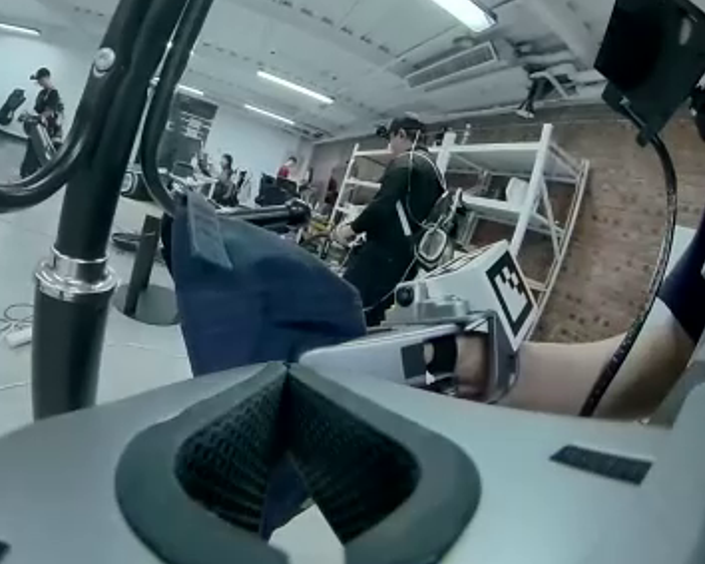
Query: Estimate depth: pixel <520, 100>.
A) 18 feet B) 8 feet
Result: B
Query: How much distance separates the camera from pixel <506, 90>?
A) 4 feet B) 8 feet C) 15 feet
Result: B
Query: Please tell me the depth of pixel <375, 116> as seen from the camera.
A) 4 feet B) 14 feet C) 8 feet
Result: B
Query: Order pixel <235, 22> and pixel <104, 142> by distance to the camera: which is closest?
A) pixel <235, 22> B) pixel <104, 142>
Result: B
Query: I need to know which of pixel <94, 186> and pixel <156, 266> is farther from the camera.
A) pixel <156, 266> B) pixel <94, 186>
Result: A
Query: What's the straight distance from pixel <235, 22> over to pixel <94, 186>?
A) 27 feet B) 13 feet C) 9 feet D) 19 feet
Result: B
